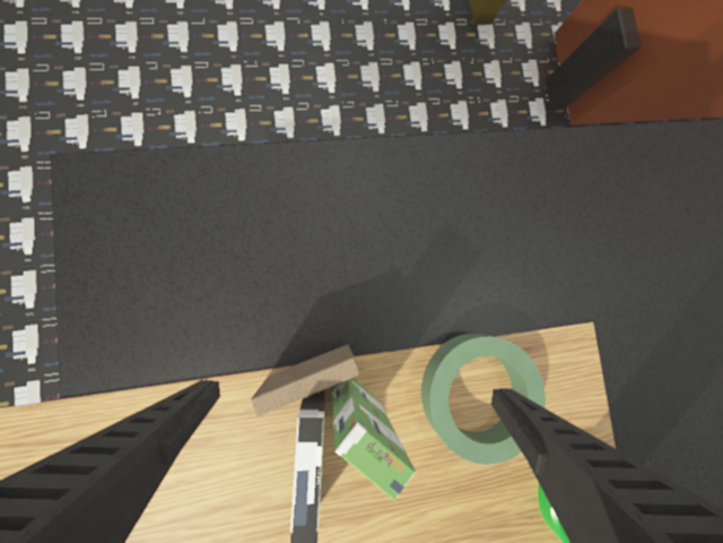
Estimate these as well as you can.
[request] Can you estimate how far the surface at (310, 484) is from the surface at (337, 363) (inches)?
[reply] 3.0
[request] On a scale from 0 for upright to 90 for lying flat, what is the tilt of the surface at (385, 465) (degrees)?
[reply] 90
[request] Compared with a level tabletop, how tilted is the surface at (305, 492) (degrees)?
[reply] 0
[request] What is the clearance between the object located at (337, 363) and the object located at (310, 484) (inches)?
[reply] 0.2
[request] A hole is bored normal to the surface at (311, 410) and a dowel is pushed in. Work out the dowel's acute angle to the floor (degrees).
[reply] 1
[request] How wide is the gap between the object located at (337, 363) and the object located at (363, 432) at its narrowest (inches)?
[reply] 0.3
